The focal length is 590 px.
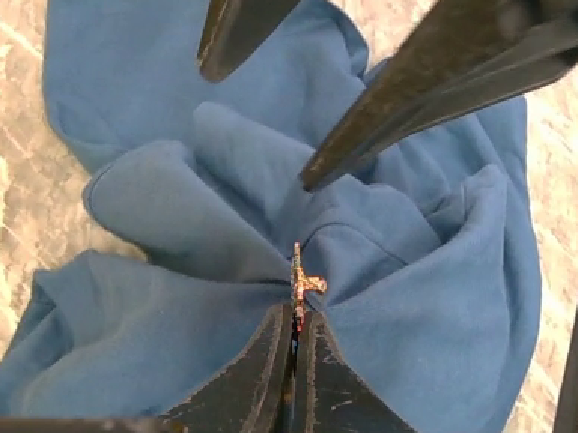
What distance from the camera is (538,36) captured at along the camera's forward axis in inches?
4.48

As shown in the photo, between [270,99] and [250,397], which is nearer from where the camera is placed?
[250,397]

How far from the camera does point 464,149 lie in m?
0.381

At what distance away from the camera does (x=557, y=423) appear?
1.159 ft

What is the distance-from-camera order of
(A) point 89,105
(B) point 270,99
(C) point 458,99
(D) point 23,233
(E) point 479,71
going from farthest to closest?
(B) point 270,99 → (A) point 89,105 → (D) point 23,233 → (C) point 458,99 → (E) point 479,71

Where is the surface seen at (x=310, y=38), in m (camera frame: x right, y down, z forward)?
(0.014, -0.112, 0.379)

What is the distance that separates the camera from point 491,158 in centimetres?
38.0

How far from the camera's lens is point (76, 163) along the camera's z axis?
331 millimetres

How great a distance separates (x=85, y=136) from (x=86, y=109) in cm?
1.8

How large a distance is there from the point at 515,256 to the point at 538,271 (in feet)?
0.068

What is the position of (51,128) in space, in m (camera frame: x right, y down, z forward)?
(-0.130, -0.048, 0.334)

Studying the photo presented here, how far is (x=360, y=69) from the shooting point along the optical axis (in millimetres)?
380

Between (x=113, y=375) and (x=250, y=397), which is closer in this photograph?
(x=250, y=397)

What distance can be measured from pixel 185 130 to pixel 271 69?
0.220 ft

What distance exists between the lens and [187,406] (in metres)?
0.085

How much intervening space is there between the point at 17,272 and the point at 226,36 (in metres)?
0.207

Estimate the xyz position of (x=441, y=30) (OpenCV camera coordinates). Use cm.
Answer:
(2.9, -3.6, 11.4)

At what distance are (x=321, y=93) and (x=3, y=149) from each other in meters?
0.181

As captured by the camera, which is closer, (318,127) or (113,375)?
(113,375)

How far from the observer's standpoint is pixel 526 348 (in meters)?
0.339

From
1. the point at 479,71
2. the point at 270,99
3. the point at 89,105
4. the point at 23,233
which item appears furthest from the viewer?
the point at 270,99

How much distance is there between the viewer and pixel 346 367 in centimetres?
10.2

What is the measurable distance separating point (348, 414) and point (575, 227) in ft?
1.227
